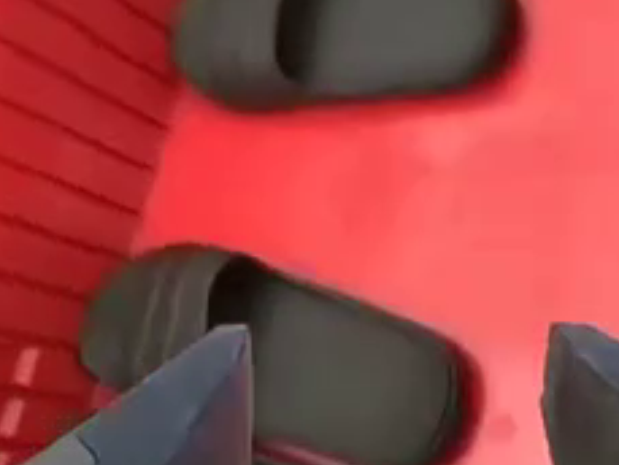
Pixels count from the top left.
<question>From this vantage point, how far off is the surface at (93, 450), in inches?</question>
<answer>approximately 2.8 inches</answer>
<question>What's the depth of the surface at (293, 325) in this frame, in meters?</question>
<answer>approximately 0.492 meters</answer>
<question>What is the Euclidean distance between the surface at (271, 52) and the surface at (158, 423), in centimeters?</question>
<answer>approximately 44.9 centimeters</answer>
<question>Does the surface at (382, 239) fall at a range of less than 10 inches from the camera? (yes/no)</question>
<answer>no</answer>
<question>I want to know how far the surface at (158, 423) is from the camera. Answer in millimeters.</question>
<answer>approximately 77 millimeters</answer>
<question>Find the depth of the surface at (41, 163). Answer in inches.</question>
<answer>approximately 20.7 inches</answer>
